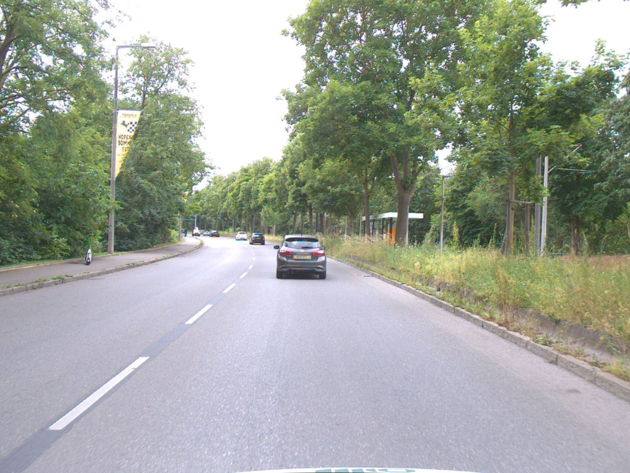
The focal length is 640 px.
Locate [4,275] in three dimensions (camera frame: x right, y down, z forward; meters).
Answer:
(-9.02, 1.07, 18.74)

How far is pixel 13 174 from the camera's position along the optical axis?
23.0m

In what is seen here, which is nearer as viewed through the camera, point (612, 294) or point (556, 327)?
point (612, 294)

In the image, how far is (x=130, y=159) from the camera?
134 ft

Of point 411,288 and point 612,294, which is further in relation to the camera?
point 411,288

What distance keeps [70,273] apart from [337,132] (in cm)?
1333

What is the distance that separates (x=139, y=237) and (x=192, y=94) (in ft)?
36.3

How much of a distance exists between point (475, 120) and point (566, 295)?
21.5 feet

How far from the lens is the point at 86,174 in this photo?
90.5 feet

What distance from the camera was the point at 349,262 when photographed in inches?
1345

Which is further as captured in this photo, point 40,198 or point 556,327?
point 40,198

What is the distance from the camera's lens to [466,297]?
13.7m

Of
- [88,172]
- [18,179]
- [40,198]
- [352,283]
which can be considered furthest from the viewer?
[88,172]

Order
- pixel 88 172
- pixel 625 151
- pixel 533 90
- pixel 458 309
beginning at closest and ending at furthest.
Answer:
pixel 458 309
pixel 533 90
pixel 88 172
pixel 625 151

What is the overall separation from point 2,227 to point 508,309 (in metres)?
19.8

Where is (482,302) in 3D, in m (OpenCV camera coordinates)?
(3.22, 1.22, 12.18)

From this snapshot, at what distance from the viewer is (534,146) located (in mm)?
13791

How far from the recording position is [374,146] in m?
29.2

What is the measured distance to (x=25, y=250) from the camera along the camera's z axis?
25855 mm

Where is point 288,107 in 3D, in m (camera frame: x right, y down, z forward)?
(-1.16, -5.33, 27.69)

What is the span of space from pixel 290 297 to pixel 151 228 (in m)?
34.8

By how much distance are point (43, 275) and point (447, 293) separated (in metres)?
12.6

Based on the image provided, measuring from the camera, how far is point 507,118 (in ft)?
50.3
